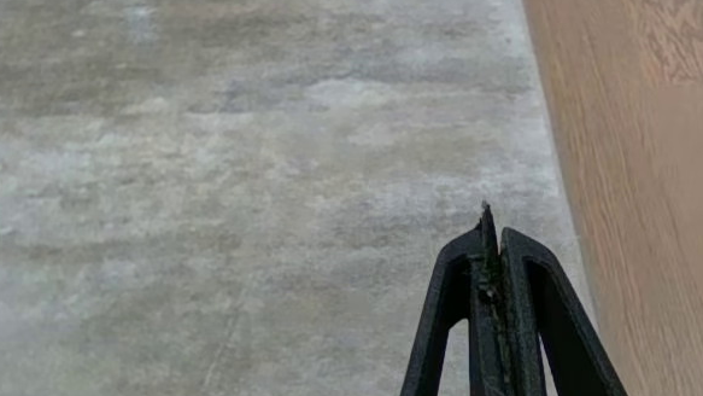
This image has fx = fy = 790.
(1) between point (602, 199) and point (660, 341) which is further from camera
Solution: point (602, 199)
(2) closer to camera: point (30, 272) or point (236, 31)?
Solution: point (30, 272)
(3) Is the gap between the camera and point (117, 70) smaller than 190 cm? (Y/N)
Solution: Y
